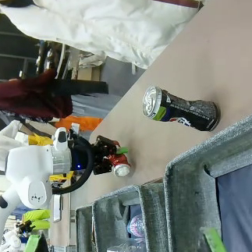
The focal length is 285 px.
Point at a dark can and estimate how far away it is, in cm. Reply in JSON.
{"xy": [181, 111], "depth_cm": 46.3}
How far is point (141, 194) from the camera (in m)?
0.548
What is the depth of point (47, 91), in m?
2.149
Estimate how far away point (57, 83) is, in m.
2.176
